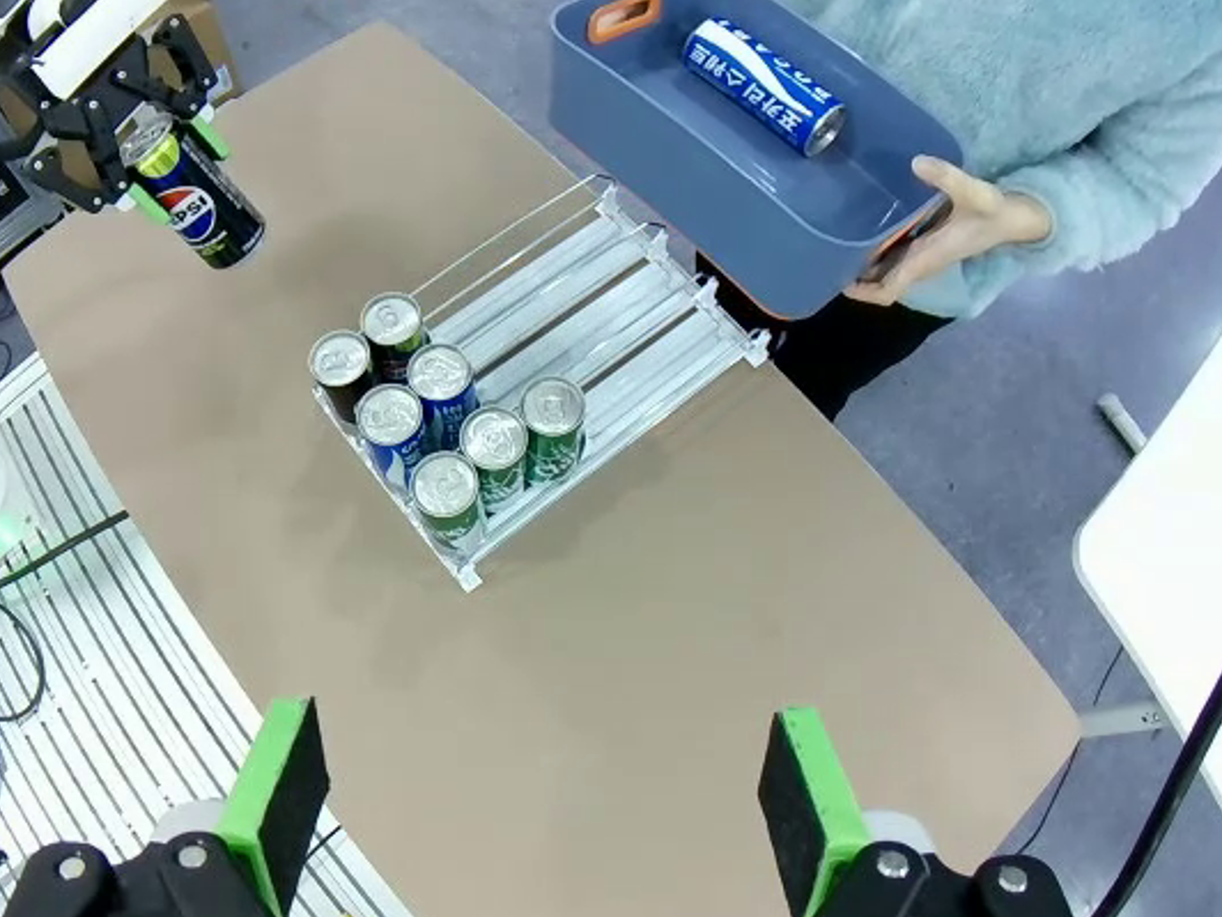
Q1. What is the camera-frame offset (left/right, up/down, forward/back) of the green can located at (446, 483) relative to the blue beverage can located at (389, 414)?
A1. 0.047 metres right, 0.054 metres down, 0.016 metres back.

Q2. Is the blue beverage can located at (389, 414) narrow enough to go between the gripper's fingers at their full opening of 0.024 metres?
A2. No.

